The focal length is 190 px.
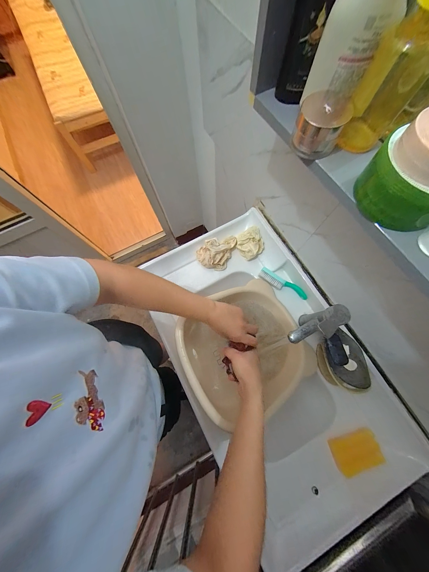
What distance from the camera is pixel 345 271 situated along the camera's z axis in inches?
17.31

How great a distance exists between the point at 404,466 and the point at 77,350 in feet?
2.399

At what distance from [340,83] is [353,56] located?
0.88 inches

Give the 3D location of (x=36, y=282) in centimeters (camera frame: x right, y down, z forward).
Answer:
(-22.0, -0.5, 23.4)

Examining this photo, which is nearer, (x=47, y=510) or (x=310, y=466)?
(x=47, y=510)

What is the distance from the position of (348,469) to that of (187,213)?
1.411 meters

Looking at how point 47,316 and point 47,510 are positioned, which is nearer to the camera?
point 47,510

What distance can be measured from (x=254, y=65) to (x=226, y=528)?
629 millimetres

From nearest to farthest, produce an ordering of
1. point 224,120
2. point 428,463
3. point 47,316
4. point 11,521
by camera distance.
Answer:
point 11,521, point 47,316, point 428,463, point 224,120

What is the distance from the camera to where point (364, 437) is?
1.538 ft

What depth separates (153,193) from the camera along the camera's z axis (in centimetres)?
119.5

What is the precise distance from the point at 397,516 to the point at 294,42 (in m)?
0.886

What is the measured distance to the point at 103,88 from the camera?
0.648m

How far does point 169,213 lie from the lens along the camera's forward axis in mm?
1346

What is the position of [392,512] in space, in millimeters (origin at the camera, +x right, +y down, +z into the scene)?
(391, 498, 418)

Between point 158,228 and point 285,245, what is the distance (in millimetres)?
1359

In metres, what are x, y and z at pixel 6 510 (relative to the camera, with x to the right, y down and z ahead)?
(-0.147, 0.159, 0.134)

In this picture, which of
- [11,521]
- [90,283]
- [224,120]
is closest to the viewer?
[11,521]

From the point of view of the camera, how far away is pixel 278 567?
1.311 feet

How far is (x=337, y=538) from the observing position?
0.405 meters

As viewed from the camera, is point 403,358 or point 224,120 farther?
point 224,120

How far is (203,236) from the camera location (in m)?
0.632

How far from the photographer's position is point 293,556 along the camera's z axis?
402 millimetres
